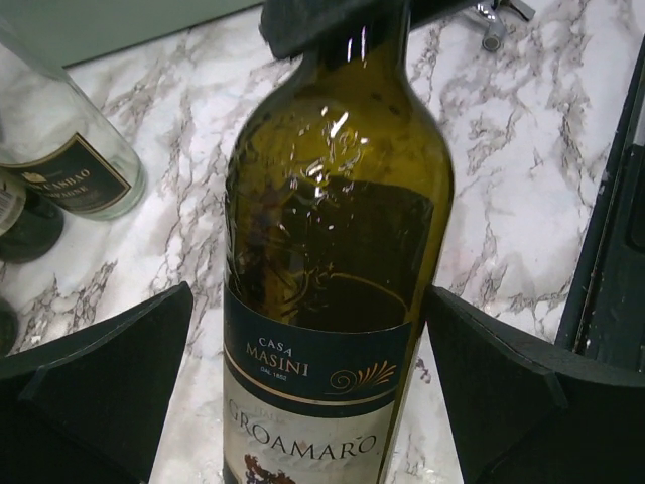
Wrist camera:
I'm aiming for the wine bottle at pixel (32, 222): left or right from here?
left
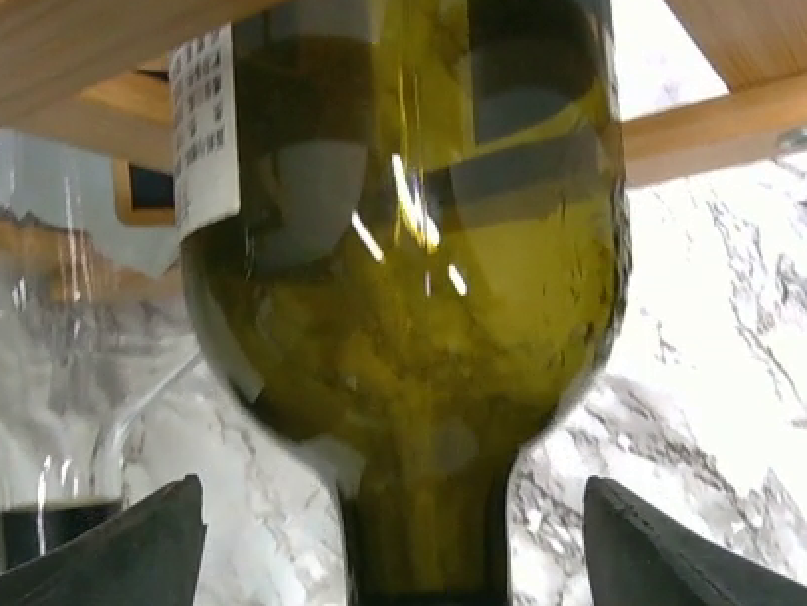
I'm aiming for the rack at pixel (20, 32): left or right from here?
left
